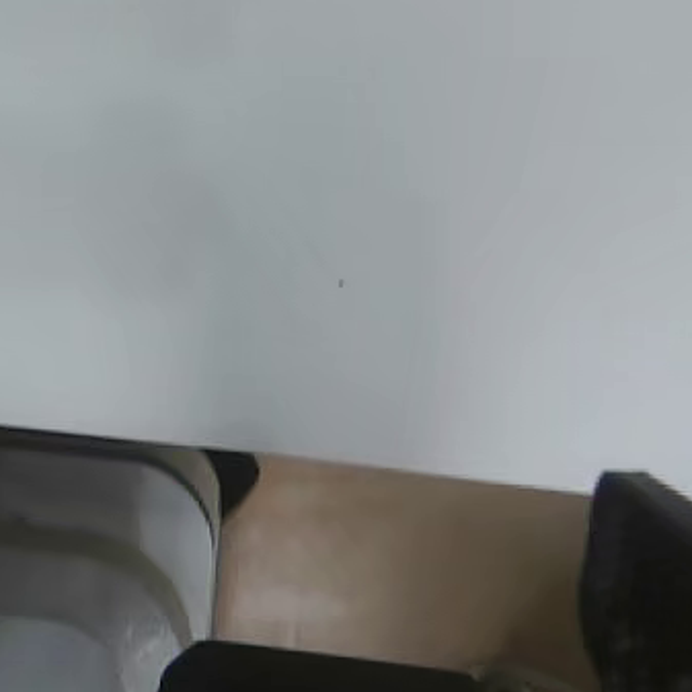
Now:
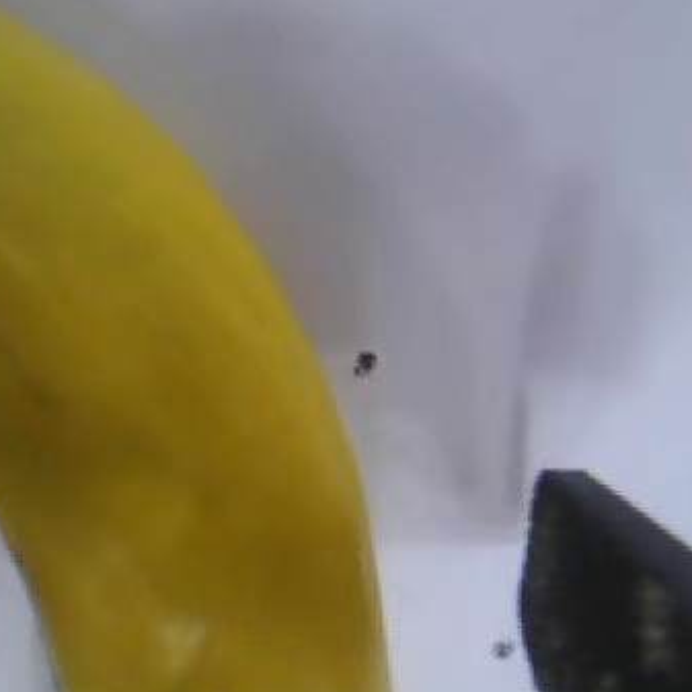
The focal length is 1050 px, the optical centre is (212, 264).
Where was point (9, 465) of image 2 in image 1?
out of view
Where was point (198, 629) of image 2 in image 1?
out of view
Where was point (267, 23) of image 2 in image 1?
out of view
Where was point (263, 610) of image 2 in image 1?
out of view
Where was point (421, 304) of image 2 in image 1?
out of view
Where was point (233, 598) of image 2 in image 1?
out of view
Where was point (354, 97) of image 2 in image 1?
out of view
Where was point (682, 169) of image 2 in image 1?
out of view
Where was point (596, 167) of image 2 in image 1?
out of view
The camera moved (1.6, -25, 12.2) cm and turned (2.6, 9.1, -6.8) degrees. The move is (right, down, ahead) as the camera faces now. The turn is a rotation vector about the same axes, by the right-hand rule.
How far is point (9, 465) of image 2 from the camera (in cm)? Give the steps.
Same point in image 1: out of view, so can't triangulate
Depth by eye ≈ 11.2 cm
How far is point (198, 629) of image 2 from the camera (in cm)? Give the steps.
Same point in image 1: out of view, so can't triangulate
Depth by eye ≈ 11.6 cm
